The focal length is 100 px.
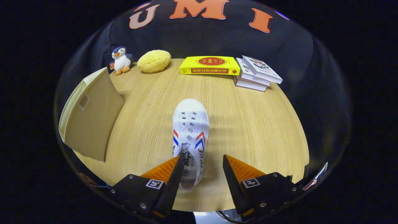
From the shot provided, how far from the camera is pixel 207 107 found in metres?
0.32

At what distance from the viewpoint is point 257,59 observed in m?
0.47

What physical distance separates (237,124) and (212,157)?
0.13 metres

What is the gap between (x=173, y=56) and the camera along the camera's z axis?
0.59 metres

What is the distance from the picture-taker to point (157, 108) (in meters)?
0.30

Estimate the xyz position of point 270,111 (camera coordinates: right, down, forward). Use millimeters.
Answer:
(264, -22, 335)

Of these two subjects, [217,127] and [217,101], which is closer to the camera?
[217,127]

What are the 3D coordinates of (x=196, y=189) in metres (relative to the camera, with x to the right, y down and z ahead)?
(-0.012, 0.189, 0.171)

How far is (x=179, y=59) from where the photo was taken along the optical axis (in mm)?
543

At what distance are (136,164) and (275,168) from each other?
385mm

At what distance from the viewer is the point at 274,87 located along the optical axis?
455mm

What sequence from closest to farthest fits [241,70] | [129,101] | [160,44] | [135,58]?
[129,101], [241,70], [160,44], [135,58]

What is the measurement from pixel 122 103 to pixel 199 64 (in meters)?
0.38

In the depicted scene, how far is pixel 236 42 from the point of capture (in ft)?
1.47

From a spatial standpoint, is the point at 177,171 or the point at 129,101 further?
the point at 129,101

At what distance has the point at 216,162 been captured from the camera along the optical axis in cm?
21.9

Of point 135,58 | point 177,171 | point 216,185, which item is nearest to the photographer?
point 177,171

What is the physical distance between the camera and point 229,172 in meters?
0.11

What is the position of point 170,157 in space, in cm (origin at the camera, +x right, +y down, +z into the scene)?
(-7.5, 11.2, 21.7)

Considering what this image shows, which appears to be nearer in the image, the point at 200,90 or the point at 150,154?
the point at 150,154

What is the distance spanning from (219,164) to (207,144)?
6.7 cm

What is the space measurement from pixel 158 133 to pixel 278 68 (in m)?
0.87

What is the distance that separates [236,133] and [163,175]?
233 millimetres
